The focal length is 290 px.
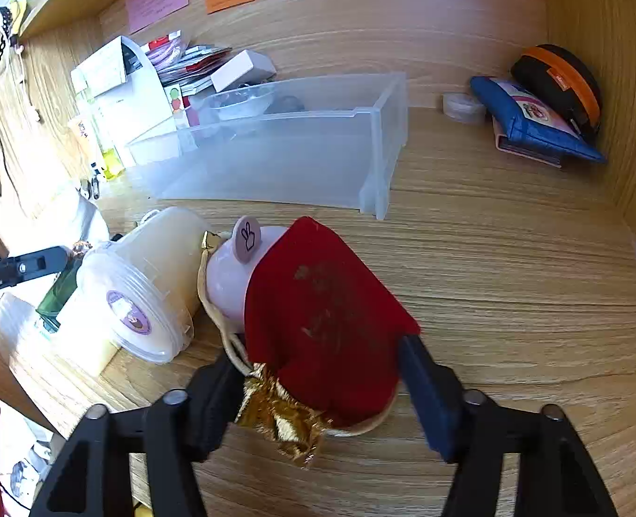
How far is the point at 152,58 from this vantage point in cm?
29.6

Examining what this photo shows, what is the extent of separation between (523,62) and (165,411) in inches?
17.29

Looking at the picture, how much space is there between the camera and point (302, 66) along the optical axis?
36.7cm

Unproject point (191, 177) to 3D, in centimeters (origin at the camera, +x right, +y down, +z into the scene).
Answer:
(-11.5, -7.4, 23.8)

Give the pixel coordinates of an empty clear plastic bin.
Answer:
[280,158]

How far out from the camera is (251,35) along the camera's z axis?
33.8cm

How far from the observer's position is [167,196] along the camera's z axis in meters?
0.271

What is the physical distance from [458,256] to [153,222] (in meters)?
0.173

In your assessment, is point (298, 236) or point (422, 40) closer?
point (298, 236)

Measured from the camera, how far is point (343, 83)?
0.266 meters

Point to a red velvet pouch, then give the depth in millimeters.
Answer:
[322, 322], 95 millimeters

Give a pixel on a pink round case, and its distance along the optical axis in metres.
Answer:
(233,276), 0.113 metres

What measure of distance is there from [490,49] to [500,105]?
0.154 metres

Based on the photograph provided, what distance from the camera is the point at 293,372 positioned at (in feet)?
0.289

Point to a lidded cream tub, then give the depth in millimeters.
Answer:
(139, 285), 104 millimeters

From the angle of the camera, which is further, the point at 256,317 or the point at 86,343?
the point at 86,343

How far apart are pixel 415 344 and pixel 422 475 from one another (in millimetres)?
52

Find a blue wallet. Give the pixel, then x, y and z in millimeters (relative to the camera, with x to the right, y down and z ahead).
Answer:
[533, 121], at (198, -129, 188)

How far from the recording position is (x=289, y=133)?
172 millimetres

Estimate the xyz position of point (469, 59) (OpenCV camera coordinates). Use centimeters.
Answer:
(21.1, -28.4, 29.4)

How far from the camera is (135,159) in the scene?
242 mm
